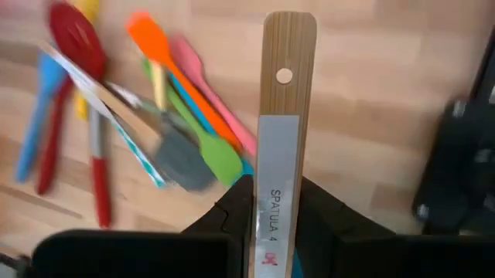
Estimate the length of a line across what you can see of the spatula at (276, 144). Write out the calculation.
Real size ~ 1.4 cm
Edges: (257, 143), (304, 147)
Apparent size = sqrt((304 - 257)**2 + (147 - 143)**2) = 47 px
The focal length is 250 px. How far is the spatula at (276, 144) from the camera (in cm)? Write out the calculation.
Distance = focal length * real size / apparent size = 250 * 1.4 / 47 = 7.4 cm
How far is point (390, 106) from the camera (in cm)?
26.8
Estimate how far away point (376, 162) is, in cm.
27.8
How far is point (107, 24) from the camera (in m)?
0.360
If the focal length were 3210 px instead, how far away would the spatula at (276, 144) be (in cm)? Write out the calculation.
Distance = focal length * real size / apparent size = 3210 * 1.4 / 47 = 95.6 cm
